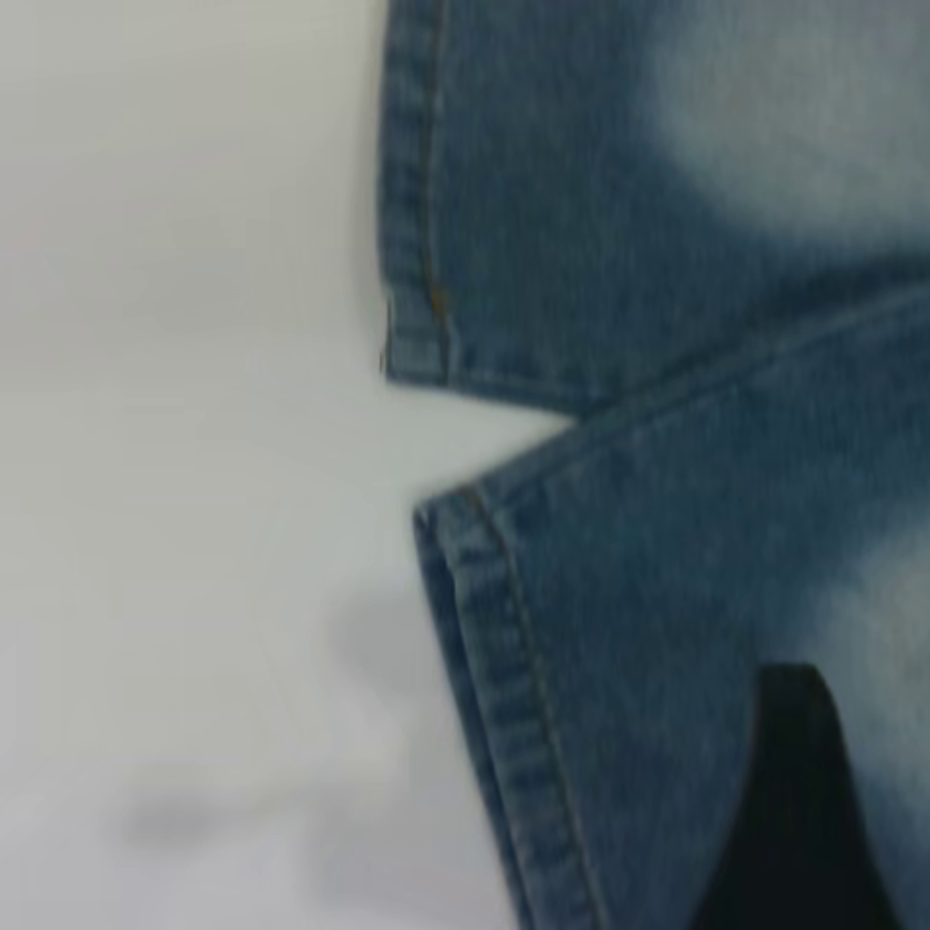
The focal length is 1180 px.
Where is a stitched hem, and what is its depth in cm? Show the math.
Position in the image: (465, 553)
Edges: (463, 727), (549, 706)
Span in the image = sqrt((549 - 463)^2 + (727 - 706)^2) = 89 px
True span: about 2.1 cm
Depth = focal length * true span / span in the image = 1180 * 2.1 / 89 = 27.8 cm
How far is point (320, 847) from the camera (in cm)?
26.6
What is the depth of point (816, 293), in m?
0.30
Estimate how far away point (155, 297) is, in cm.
29.2
